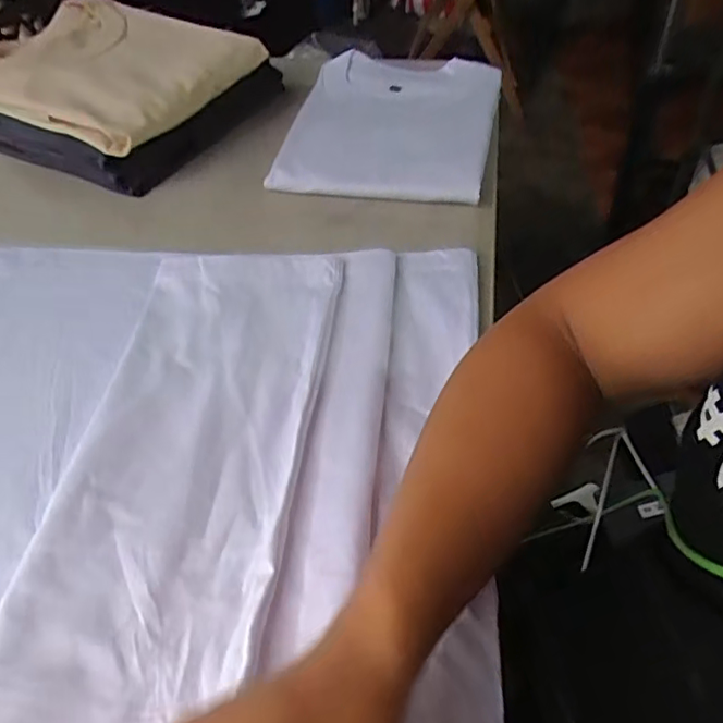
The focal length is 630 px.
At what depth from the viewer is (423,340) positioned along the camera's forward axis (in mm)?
484

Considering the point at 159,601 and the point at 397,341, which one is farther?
the point at 397,341

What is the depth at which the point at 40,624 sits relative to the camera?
0.334 meters

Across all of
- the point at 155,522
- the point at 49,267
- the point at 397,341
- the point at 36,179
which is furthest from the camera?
the point at 36,179

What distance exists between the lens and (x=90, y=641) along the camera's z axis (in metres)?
0.331

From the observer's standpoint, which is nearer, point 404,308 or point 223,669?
point 223,669

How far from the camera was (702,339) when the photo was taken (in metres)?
0.299

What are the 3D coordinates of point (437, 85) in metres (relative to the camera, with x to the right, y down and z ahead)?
(0.086, -0.312, 0.708)

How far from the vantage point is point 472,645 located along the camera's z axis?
1.079ft

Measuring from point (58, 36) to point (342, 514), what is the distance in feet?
2.011

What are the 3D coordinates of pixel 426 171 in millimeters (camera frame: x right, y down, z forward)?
(65, -192, 633)

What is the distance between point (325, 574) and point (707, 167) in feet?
4.785

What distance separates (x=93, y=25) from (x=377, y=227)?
422mm

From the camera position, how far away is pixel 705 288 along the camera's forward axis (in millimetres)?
299

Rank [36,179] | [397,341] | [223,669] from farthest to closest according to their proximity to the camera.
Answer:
[36,179], [397,341], [223,669]

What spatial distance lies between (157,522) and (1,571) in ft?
0.304

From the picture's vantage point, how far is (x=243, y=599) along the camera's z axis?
34.6cm

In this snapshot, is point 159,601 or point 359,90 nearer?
point 159,601

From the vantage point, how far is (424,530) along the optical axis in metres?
0.285

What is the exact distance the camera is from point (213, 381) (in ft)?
1.497

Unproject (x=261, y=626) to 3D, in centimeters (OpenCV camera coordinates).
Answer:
(-5.2, 13.9, 33.4)

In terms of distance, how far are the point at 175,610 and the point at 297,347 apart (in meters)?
0.200

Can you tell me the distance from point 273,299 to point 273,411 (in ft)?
0.389
